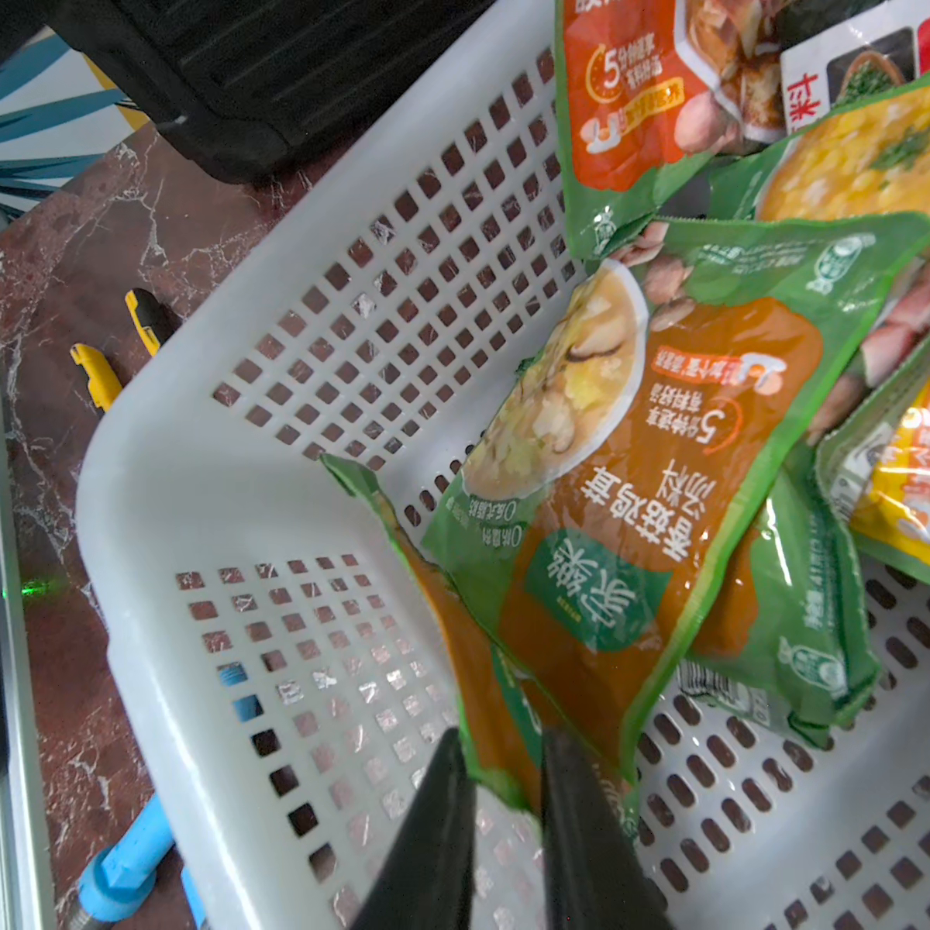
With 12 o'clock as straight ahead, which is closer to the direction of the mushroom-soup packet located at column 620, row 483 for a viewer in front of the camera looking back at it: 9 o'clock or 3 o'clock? 9 o'clock
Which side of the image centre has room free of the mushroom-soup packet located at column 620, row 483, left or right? left
